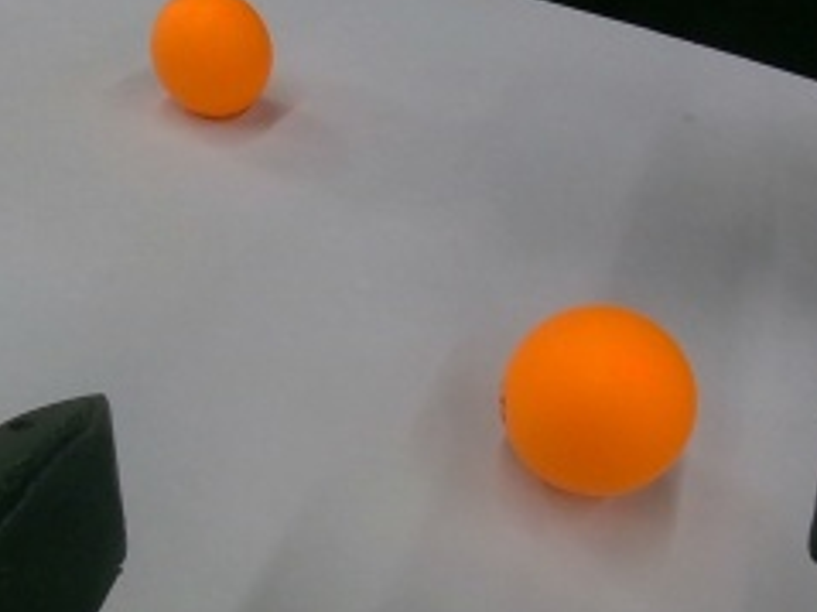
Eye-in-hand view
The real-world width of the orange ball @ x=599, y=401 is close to 3.8 centimetres.
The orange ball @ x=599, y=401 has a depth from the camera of 14.1 centimetres.
